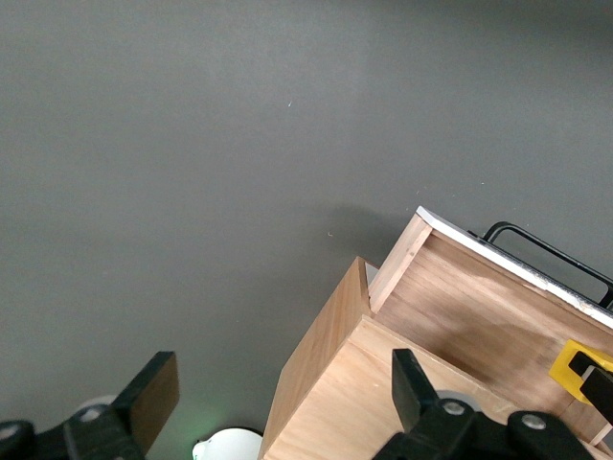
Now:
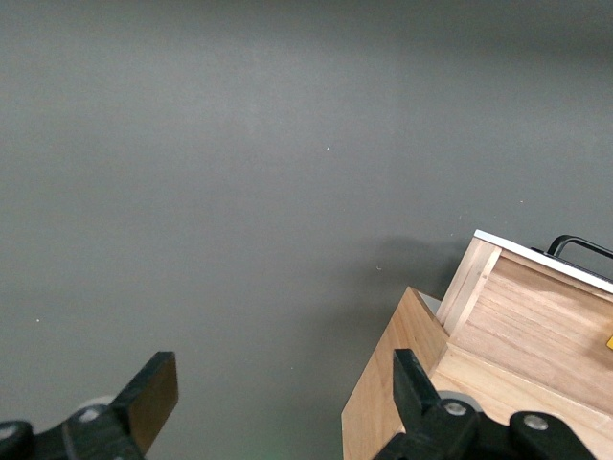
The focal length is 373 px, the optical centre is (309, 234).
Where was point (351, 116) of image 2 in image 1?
[317, 73]
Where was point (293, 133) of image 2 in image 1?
[255, 85]
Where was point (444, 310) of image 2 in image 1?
[375, 283]
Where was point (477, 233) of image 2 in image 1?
[419, 210]
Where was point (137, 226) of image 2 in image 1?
[94, 165]
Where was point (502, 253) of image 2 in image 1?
[433, 233]
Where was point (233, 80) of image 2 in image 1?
[197, 21]
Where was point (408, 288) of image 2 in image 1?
[357, 258]
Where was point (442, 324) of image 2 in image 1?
[370, 296]
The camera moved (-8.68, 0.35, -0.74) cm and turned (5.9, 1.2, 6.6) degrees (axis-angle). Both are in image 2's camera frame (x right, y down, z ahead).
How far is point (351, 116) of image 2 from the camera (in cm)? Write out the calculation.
Match in image 1: (317, 73)
Lens distortion: small
Without the rotation = (317, 73) rotated by (-5.9, -1.2, -6.6) degrees = (293, 117)
Shift in x = 293 - 351 = -58 px
Pixels from centre = 293 - 309 = -16 px
Depth = (focal length · move right - pixels from centre · move ahead) / shift = (373 · (-8.68) - (-16) · (-0.74)) / (-58) = (-3237.64 - 11.84) / (-58) = -3249.48 / (-58) = 56.0 cm
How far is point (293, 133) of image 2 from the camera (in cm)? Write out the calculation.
Match in image 1: (255, 85)
Lens distortion: small
Without the rotation = (255, 85) rotated by (-5.9, -1.2, -6.6) degrees = (235, 135)
Shift in x = 235 - 293 = -58 px
Pixels from centre = 235 - 309 = -74 px
Depth = (focal length · move right - pixels from centre · move ahead) / shift = (373 · (-8.68) - (-74) · (-0.74)) / (-58) = (-3237.64 - 54.76) / (-58) = -3292.4 / (-58) = 56.8 cm
